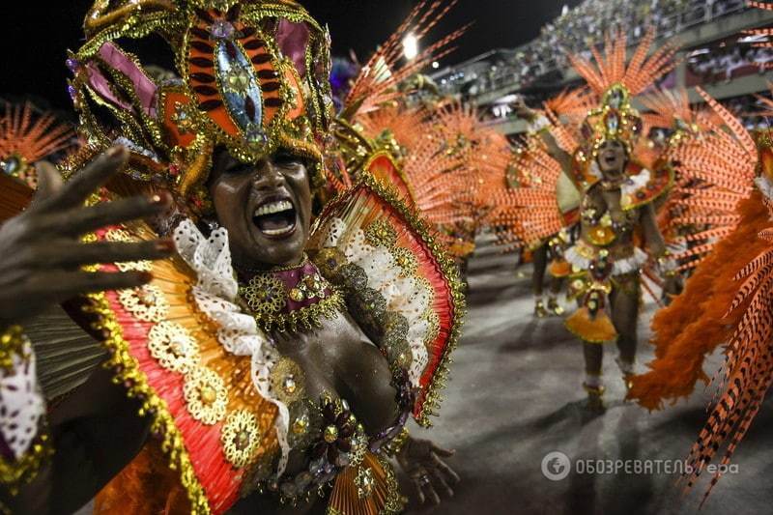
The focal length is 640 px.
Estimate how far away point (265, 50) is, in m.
1.471
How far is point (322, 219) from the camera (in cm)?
182.9
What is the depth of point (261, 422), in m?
1.304
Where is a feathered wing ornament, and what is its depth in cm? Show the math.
Location: (704, 249)
Endpoints: (672, 400), (733, 119)
Size in pixels = sqrt((733 - 672)^2 + (400 - 119)^2) = 288 px
Real size ≈ 95.8 cm
Depth = focal length * real size / size in pixels = 640 * 95.8 / 288 = 212.9 cm
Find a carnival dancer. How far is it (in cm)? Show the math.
Location: (611, 202)
Endpoints: (602, 408), (616, 37)
Size in pixels = sqrt((616 - 602)^2 + (408 - 37)^2) = 371 px
Real size ≈ 203.6 cm
Depth = focal length * real size / size in pixels = 640 * 203.6 / 371 = 351.2 cm
